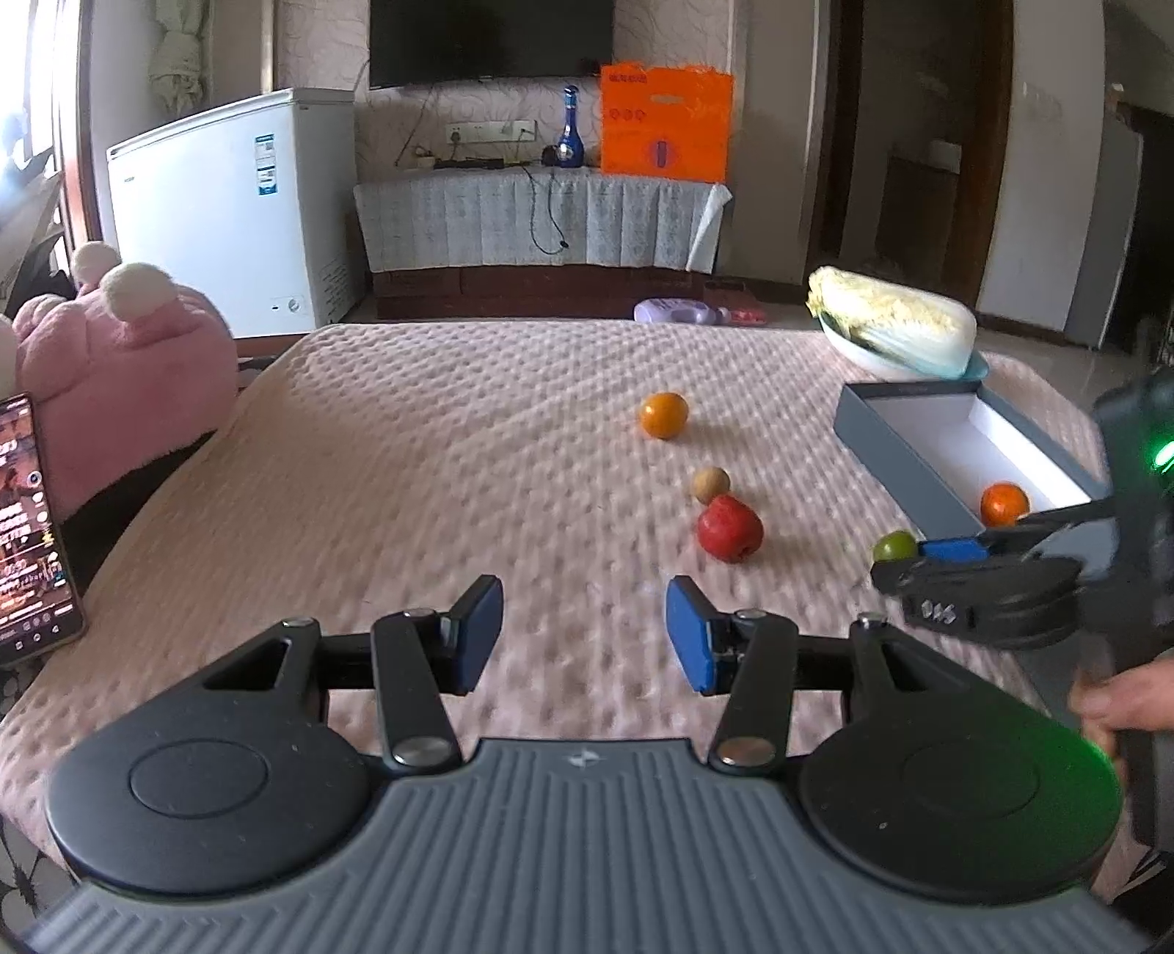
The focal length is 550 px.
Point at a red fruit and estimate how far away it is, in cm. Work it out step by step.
Location: (727, 528)
Opposite edges: (712, 555), (748, 507)
Size in the image = sqrt((748 - 712)^2 + (555 - 507)^2) = 60 px
True size: about 3.2 cm
Depth = focal length * true size / size in the image = 550 * 3.2 / 60 = 29.3 cm
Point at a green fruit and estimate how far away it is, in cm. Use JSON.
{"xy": [899, 544], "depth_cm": 26.2}
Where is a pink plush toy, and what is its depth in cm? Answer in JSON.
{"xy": [128, 372], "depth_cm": 27.4}
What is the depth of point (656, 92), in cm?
138.4
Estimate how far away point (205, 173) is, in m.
1.244
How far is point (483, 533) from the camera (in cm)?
30.3
